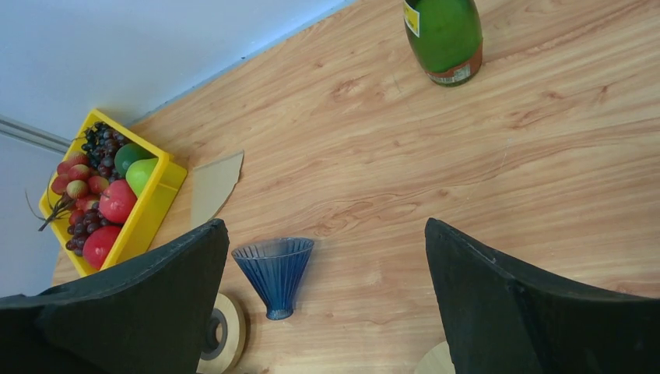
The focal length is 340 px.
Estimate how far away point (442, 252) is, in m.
0.125
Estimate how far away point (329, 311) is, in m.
0.374
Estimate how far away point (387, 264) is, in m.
0.357
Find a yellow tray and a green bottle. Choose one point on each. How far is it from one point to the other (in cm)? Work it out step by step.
Yellow tray: pixel (149, 209), depth ≈ 54.8 cm
Green bottle: pixel (443, 25), depth ≈ 30.1 cm
Offset in the image plane ≈ 43.9 cm
Depth offset = 54.8 - 30.1 = 24.7 cm
Total distance = sqrt(offset in the image plane^2 + depth offset^2) = sqrt(43.9^2 + 24.7^2) = 50.4 cm
